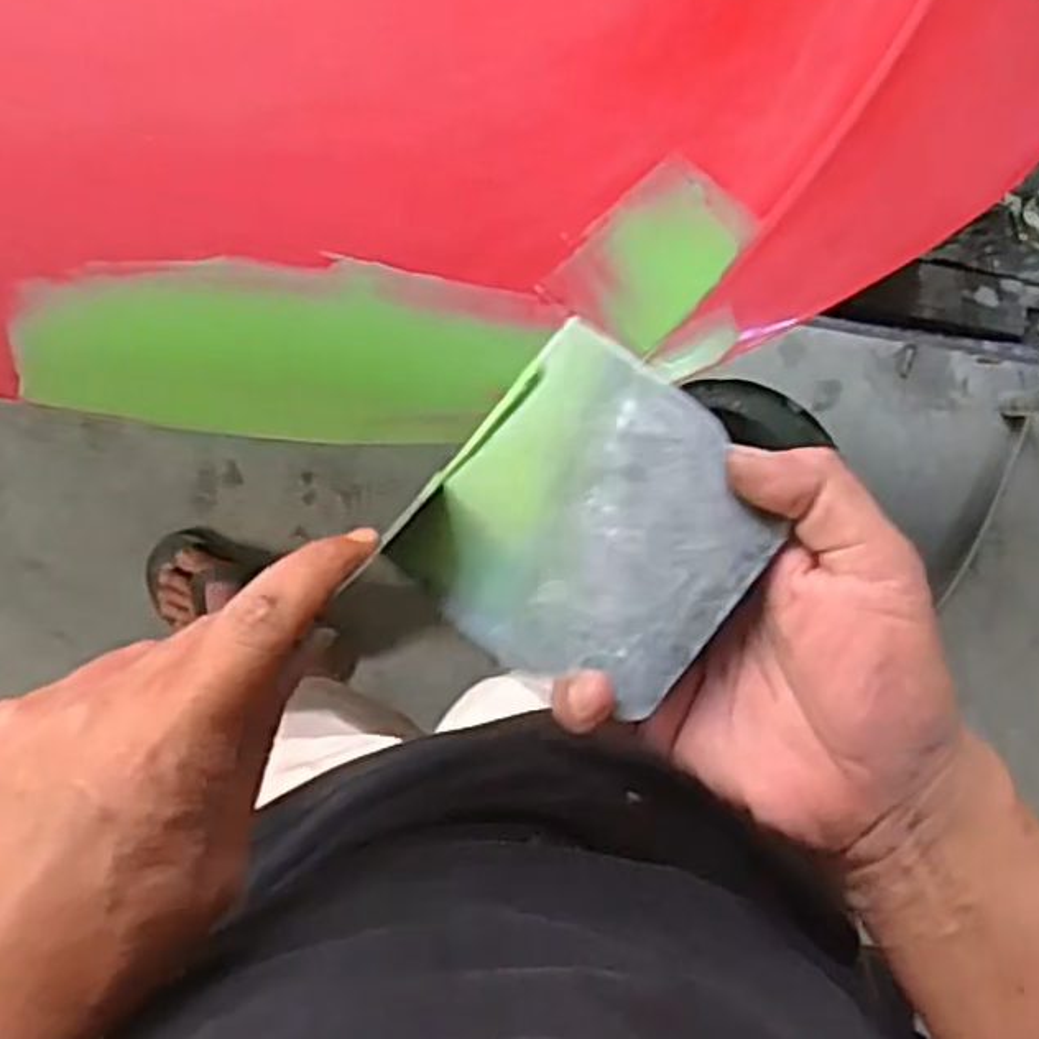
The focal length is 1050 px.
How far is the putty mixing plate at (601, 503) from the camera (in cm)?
33.8
